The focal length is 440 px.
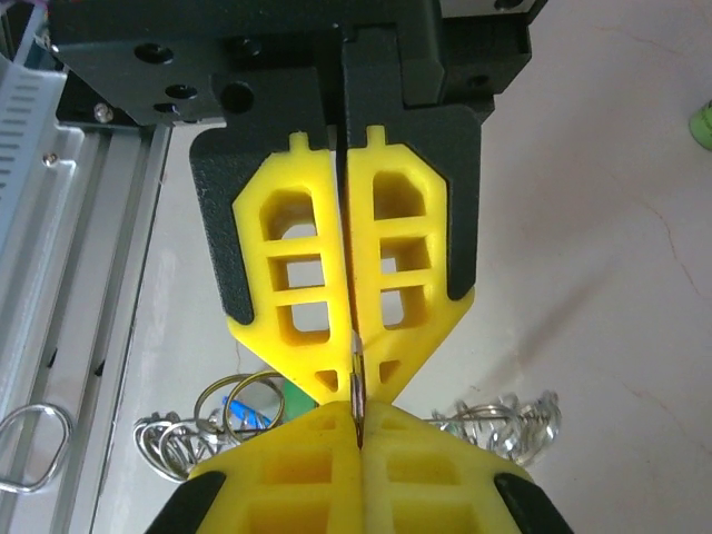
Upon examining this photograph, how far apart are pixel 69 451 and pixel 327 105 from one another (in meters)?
0.264

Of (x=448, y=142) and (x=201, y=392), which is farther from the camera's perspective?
(x=201, y=392)

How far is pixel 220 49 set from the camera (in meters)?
0.081

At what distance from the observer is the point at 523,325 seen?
12.42 inches

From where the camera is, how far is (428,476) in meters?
0.073

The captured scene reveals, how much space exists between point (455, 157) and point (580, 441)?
0.910ft

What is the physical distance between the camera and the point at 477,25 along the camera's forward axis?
10.3cm

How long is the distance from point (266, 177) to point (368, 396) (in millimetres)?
52

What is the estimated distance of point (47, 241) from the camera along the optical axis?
296 mm

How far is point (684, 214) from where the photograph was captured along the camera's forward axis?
37.2 centimetres

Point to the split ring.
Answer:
(357, 392)

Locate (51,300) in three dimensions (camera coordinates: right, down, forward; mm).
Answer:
(-197, 22, 282)

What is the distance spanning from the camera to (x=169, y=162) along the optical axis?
33.2cm

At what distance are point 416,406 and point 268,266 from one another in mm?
223

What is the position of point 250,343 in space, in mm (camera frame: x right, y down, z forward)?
(-22, 16, 94)

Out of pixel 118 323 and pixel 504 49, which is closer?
pixel 504 49

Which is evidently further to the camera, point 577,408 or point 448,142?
point 577,408

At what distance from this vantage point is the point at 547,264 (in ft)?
1.105
